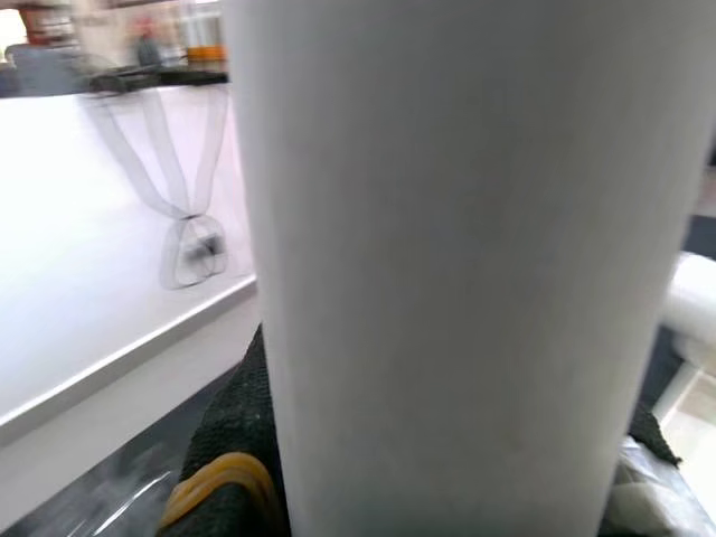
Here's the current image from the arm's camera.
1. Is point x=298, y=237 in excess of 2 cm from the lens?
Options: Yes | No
Yes
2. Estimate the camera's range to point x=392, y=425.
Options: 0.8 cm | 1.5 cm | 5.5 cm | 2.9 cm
5.5 cm
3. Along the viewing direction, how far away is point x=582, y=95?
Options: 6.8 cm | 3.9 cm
3.9 cm
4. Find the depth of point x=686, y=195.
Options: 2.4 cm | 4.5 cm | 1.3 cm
4.5 cm
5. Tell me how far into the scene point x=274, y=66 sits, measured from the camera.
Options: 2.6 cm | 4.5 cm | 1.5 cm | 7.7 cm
4.5 cm
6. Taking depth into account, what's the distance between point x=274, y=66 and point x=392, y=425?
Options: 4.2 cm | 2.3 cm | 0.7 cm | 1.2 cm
4.2 cm
